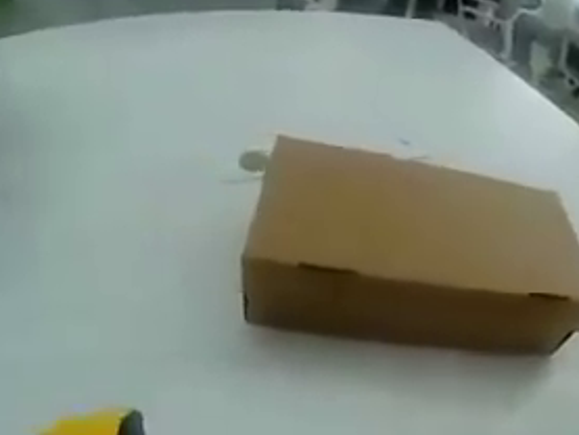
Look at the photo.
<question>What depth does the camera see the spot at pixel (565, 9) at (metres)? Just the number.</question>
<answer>3.025</answer>
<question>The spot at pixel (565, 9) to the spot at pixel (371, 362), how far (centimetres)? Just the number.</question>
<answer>404.7</answer>
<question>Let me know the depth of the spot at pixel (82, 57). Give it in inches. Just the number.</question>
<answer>28.2</answer>
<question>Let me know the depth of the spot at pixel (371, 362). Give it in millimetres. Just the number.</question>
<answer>352</answer>
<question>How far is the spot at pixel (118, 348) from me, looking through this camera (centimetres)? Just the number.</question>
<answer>34.0</answer>
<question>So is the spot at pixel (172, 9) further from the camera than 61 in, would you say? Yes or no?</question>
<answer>No</answer>
